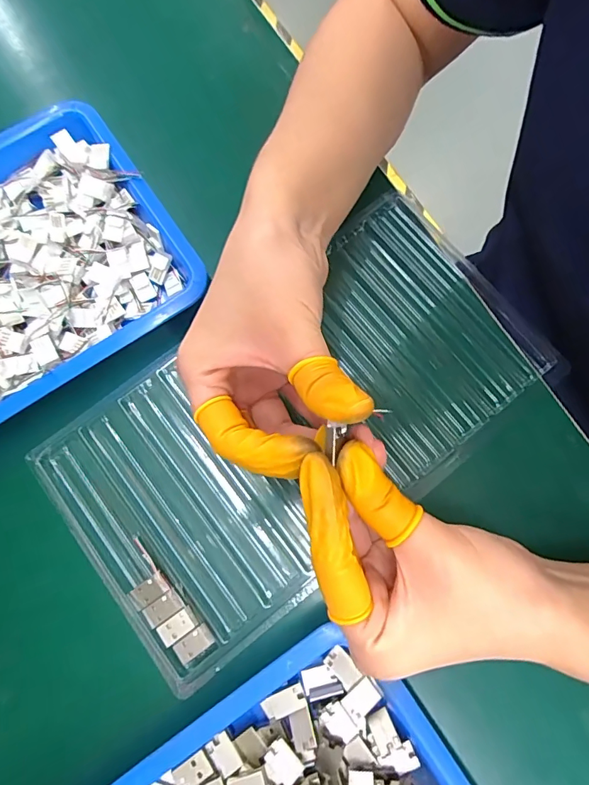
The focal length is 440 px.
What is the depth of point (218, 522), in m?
0.258
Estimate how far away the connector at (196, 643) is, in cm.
23.2
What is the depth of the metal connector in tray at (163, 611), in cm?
23.7
